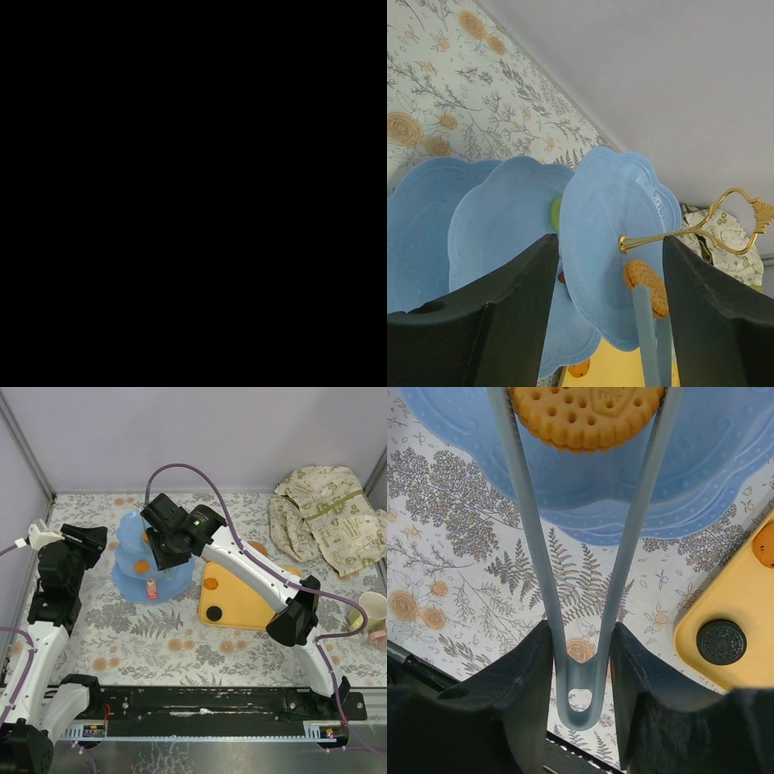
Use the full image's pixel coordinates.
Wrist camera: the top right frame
Give the depth of the stand at (506, 218) relative to the camera. Spell it out. Thirteen inches.
The point at (553, 253) is how far from the camera? Spell it out. Five inches.
Find which of the point at (635, 157) and the point at (431, 72) lies farther from the camera. The point at (431, 72).
So how far away from us is the point at (771, 34) in this picture? Spell it out. Eighteen inches.
At what distance from the camera does the point at (747, 364) appear? Spell it out. Two inches.
